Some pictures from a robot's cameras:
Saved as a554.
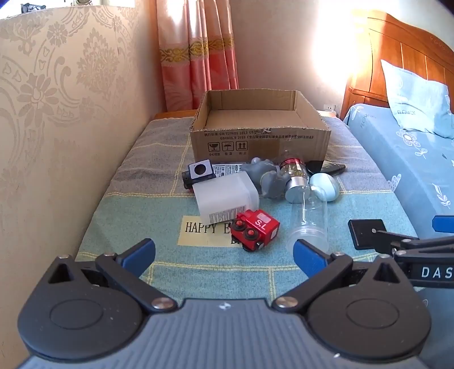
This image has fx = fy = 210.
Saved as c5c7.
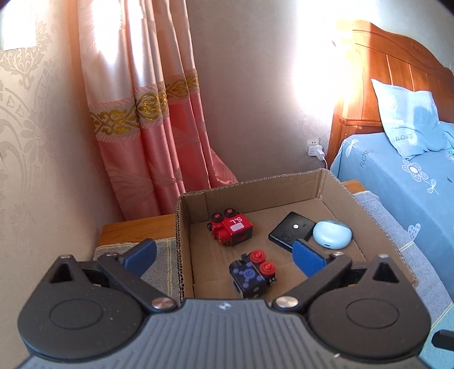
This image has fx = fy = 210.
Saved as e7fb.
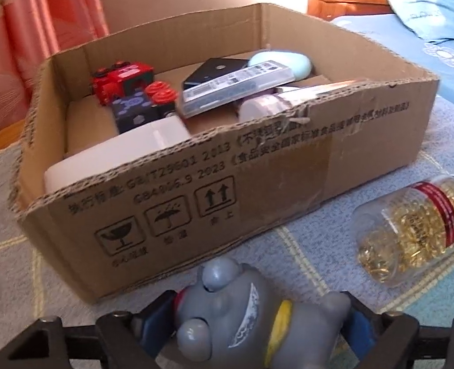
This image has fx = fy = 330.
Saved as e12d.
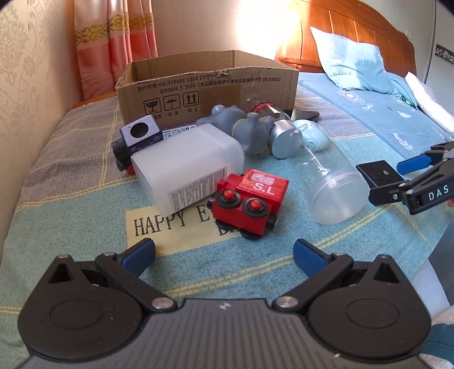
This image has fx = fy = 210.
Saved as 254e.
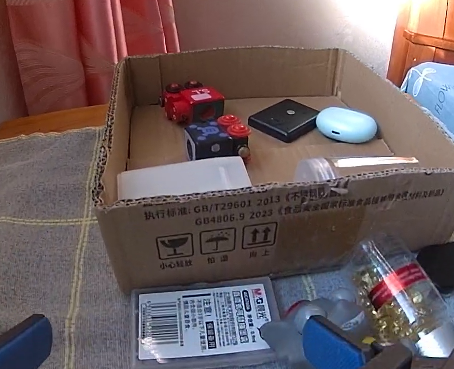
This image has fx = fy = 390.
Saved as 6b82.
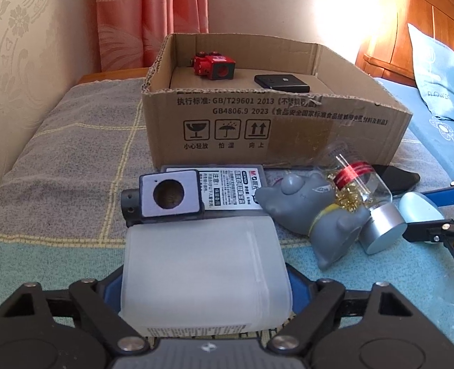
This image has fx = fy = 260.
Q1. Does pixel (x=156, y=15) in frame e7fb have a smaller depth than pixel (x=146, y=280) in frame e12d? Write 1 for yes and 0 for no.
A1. 0

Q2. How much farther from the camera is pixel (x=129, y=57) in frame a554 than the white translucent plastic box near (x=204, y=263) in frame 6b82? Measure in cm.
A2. 30.2 cm

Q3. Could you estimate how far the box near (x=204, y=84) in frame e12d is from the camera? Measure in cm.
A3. 23.4 cm

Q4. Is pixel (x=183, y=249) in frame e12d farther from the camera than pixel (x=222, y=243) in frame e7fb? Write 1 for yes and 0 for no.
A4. 0

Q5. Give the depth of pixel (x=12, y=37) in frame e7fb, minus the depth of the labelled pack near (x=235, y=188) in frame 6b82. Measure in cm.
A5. 14.4 cm

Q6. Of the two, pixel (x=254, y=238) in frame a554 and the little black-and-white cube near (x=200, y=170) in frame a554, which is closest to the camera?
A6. Pixel (x=254, y=238) in frame a554

